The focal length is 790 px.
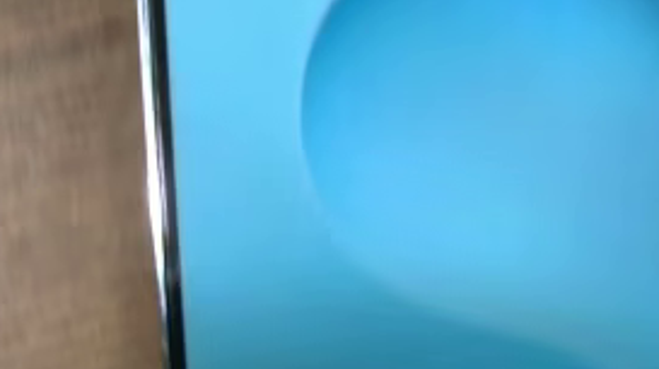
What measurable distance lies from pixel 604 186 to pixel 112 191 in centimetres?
5.3

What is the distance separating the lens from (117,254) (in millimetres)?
92

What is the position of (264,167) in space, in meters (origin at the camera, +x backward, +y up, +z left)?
(-0.081, 0.001, 0.006)

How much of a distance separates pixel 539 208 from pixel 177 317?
1.58 inches

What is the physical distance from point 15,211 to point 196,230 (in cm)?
2.2

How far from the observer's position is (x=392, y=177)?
0.260 feet

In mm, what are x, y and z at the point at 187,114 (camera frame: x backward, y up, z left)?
(-82, 7, 13)

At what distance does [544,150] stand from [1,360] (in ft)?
0.215

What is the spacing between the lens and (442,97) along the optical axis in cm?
7.8

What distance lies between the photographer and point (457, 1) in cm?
7.6

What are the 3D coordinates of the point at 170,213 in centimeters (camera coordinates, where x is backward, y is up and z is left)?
(-8.5, -0.3, 1.6)

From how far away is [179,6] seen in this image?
0.080 metres

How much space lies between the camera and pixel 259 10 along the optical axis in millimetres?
78

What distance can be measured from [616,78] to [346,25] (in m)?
0.027

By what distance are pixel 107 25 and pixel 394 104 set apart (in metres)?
0.031

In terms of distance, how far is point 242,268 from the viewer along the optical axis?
0.274 ft

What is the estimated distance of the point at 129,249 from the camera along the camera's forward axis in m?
0.092

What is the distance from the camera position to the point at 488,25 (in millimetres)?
76
